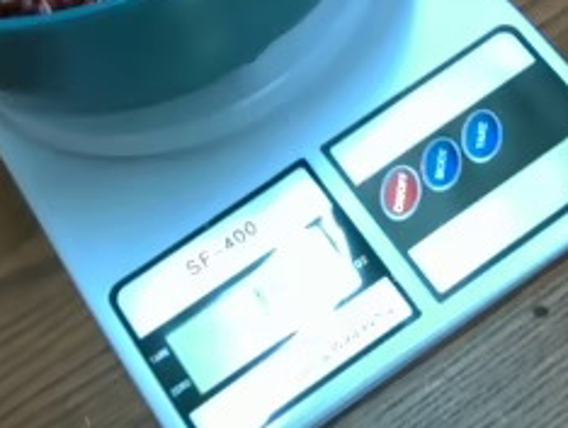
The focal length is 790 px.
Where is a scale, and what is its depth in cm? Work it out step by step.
Location: (297, 215)
Endpoints: (82, 294), (513, 7)
Apparent size = sqrt((513 - 82)**2 + (294 - 7)**2) = 518 px
Real size ~ 15.2 cm
Depth = focal length * real size / apparent size = 790 * 15.2 / 518 = 23.2 cm
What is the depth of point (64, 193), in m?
0.234
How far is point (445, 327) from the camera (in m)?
0.211
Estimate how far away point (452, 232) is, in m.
0.218
